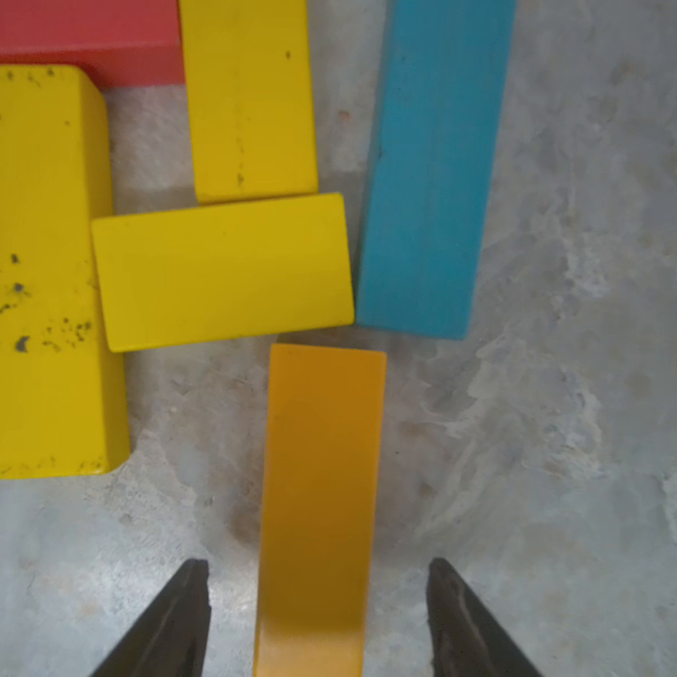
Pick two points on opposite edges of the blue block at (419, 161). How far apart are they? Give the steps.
Actual span ≈ 3.1 cm
Edges: (371, 155), (491, 170)
Apparent span = √((491 − 371)² + (170 − 155)²) = 121 px
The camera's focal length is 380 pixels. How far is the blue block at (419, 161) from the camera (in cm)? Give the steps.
Depth = focal length × actual span ÷ apparent span = 380 × 3.1 ÷ 121 = 9.7 cm
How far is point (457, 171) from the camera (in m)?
0.097
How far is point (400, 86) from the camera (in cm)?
9.5
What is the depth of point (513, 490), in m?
0.118
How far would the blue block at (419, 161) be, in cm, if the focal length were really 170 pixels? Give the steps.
Depth = focal length × actual span ÷ apparent span = 170 × 3.1 ÷ 121 = 4.4 cm
